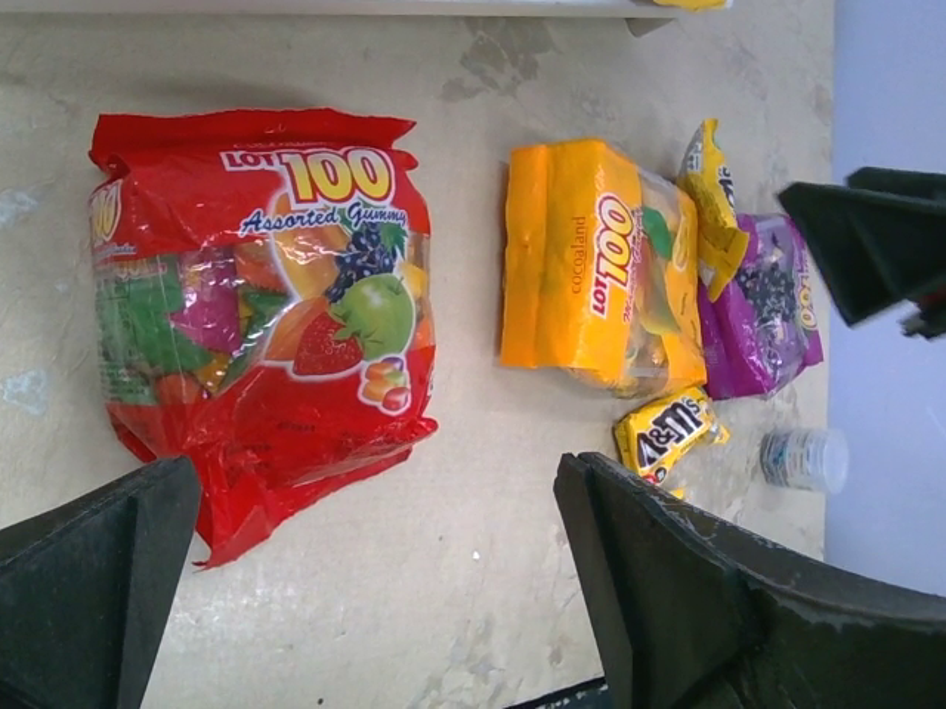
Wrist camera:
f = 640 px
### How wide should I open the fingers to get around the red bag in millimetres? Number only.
129

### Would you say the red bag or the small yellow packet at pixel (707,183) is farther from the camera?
small yellow packet

